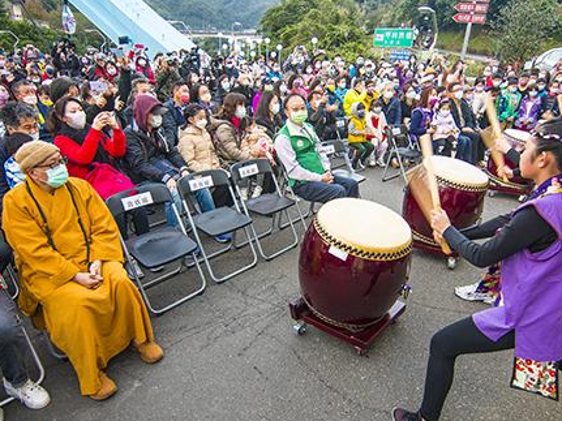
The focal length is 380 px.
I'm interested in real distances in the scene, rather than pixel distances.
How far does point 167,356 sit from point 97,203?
4.16ft

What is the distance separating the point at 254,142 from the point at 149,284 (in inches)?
102

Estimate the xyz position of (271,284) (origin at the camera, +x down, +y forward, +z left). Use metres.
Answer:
(0.75, 3.78, 0.08)

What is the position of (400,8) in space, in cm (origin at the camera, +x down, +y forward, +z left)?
(-2475, 4620, -1481)

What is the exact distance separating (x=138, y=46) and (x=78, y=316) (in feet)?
63.6

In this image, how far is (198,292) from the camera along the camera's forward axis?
357 centimetres

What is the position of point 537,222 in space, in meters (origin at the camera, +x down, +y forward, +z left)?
(0.05, 1.60, -1.14)

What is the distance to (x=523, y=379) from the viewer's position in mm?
1814

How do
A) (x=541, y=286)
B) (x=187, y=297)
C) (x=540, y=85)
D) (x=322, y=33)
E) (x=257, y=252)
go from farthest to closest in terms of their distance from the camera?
(x=322, y=33)
(x=540, y=85)
(x=257, y=252)
(x=187, y=297)
(x=541, y=286)

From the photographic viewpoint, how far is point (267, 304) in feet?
11.4

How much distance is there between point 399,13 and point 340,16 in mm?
18677

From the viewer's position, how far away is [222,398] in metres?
2.51

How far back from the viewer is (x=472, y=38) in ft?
133

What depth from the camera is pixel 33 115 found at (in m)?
3.33

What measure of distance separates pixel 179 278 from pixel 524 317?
3.12m

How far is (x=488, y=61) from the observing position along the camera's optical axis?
3157 centimetres

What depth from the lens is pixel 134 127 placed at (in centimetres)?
453

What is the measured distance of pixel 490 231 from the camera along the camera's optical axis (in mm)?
2368

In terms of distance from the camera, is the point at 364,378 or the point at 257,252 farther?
the point at 257,252

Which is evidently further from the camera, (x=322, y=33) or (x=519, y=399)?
(x=322, y=33)

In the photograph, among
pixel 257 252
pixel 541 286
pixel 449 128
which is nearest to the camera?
pixel 541 286

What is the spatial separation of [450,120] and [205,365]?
19.4ft

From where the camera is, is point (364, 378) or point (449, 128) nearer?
point (364, 378)
